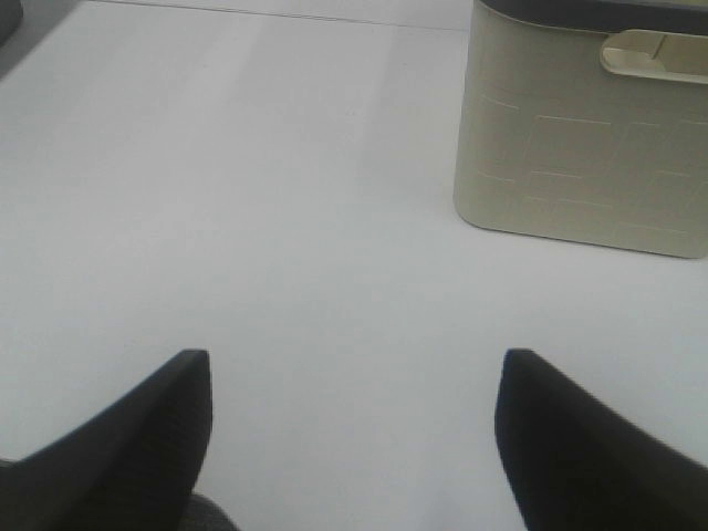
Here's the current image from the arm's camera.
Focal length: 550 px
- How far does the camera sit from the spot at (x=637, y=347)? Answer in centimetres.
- It's 39.8 centimeters away.
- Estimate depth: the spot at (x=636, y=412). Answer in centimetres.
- About 36.8 centimeters.
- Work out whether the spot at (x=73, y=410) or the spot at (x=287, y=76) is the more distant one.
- I think the spot at (x=287, y=76).
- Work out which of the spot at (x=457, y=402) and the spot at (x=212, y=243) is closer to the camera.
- The spot at (x=457, y=402), I think.
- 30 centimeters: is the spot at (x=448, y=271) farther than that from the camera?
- yes
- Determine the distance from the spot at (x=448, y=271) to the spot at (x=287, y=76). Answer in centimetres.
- About 30.2 centimeters.
